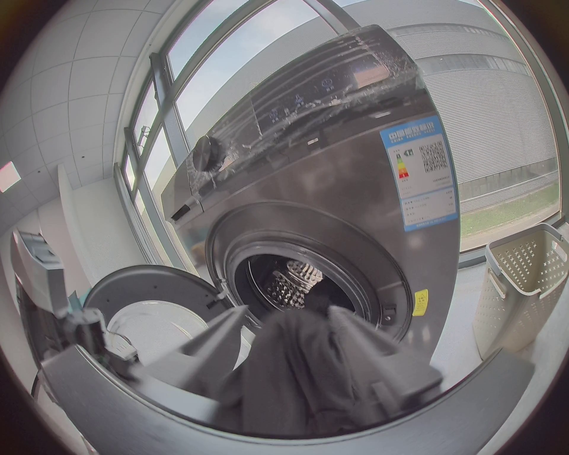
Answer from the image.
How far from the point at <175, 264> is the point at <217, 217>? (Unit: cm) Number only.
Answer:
253.7
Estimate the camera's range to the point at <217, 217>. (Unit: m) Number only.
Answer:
0.276
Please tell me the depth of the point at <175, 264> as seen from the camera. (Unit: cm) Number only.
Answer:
211.8
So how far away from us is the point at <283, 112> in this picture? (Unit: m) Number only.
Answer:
0.147
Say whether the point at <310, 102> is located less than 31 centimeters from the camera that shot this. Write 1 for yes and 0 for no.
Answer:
1
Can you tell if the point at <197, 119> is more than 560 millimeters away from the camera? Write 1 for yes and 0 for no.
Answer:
1
